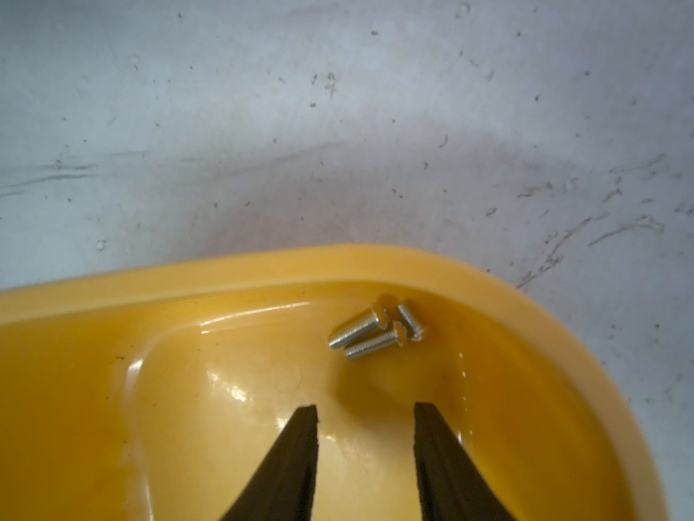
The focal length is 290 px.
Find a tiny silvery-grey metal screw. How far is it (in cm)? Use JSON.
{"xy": [394, 337], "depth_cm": 10.9}
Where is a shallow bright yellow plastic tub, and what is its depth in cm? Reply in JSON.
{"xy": [131, 384], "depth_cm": 11.7}
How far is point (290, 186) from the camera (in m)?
0.12
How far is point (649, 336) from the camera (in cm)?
11.0
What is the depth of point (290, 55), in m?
0.11
